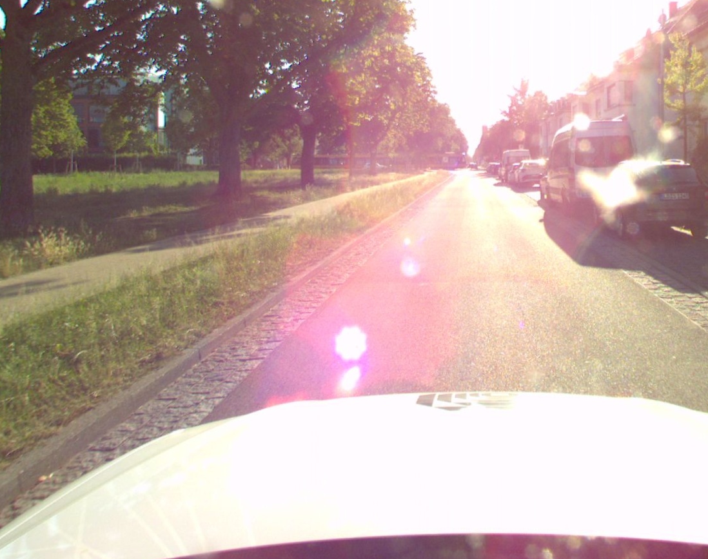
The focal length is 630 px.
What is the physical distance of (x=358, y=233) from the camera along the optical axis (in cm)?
1293

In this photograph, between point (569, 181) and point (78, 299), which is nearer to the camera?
point (78, 299)

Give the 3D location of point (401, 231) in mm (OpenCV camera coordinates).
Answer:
(1119, -1058, 13908)

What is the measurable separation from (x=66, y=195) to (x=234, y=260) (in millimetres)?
14526

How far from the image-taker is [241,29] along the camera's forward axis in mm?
18197

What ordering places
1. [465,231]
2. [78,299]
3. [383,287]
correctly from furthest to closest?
[465,231], [383,287], [78,299]

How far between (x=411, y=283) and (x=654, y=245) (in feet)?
16.6

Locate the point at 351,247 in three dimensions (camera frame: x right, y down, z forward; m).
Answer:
(0.02, -0.58, 11.55)

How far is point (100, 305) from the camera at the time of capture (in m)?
6.83

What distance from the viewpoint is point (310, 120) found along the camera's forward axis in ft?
102

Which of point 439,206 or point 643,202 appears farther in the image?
point 439,206

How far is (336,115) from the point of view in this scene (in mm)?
28919

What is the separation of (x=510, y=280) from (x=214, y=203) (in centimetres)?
1362

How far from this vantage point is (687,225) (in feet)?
36.6

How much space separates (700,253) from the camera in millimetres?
9170

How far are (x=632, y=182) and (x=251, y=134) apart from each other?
2230cm

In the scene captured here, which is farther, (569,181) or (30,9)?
(569,181)

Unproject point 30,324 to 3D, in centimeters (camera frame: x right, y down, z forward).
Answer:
(-263, 31, 596)

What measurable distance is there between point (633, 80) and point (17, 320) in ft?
120

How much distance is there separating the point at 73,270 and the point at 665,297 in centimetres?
764

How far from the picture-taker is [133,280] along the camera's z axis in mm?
8125

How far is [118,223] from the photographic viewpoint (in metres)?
14.4

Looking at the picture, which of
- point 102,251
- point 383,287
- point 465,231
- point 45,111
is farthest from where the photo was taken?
point 45,111
